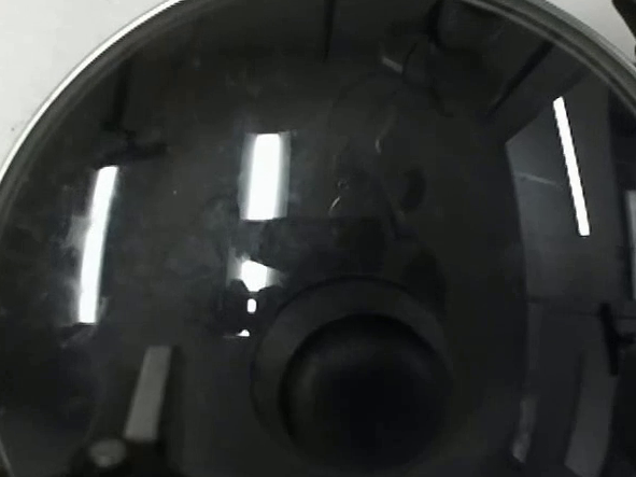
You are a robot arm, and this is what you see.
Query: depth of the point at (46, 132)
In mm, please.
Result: 247
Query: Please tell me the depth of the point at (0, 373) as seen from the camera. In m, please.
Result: 0.257
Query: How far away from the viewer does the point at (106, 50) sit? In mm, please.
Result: 243
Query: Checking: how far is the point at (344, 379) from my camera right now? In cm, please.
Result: 20.6
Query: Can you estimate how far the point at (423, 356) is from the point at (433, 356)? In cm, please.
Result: 0.3
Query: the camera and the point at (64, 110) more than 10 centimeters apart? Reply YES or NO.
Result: YES.
